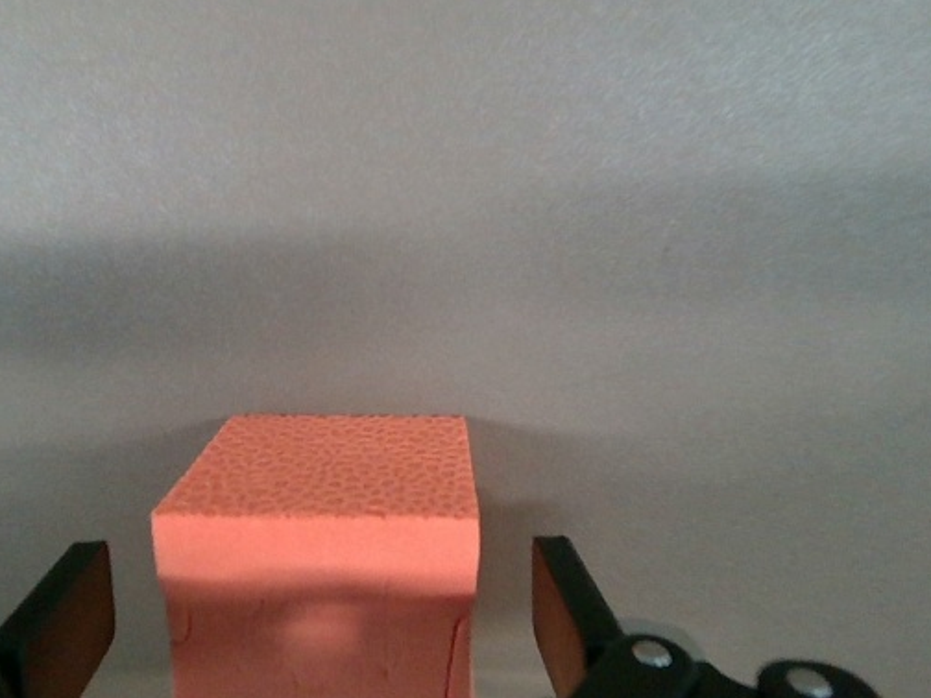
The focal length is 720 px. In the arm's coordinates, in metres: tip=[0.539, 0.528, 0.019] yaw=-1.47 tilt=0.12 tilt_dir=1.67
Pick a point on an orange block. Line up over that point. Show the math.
Orange block: at (318, 582)
Spot straight below the gripper: (323, 549)
Offset right in the image ≈ 0.005 m
Offset up in the image ≈ 0.010 m (measured parallel to the ground, though from here the point appears below the landing spot)
Image right, in the arm's axes = (cos(yaw), sin(yaw)) = (cos(-1.47), sin(-1.47)) = (0.101, -0.995)
Image up, in the arm's axes = (-sin(yaw), cos(yaw)) = (0.995, 0.101)
Move = offset right × image right + offset up × image up = 0.005 × (0.101, -0.995) + 0.010 × (0.995, 0.101) = (0.010, -0.004) m
Goal = tip + move = (0.539, 0.528) + (0.010, -0.004) = (0.549, 0.524) m
Distance to move = √(0.010² + (-0.004)²) = 0.011 m
Lined up already (within 0.02 m)? 0.011 < 0.02, so yes
